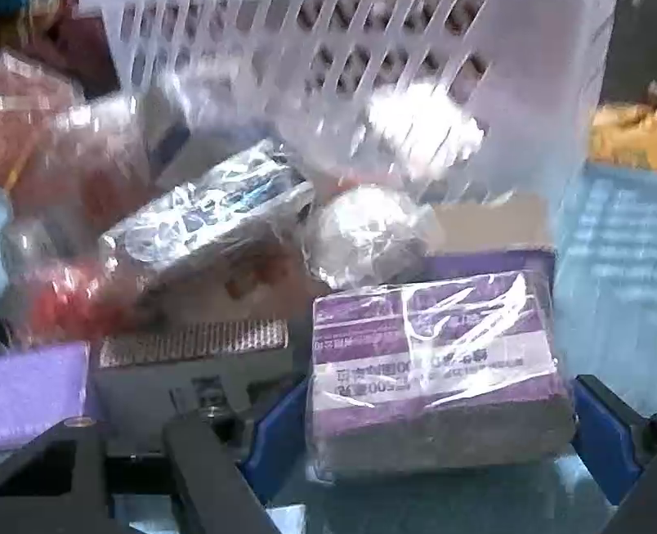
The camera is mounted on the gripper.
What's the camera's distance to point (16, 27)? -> 290 centimeters
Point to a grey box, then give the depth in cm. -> (188, 373), 16 centimeters
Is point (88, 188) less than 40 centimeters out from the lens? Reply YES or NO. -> YES
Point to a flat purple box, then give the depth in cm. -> (4, 397), 14 centimeters
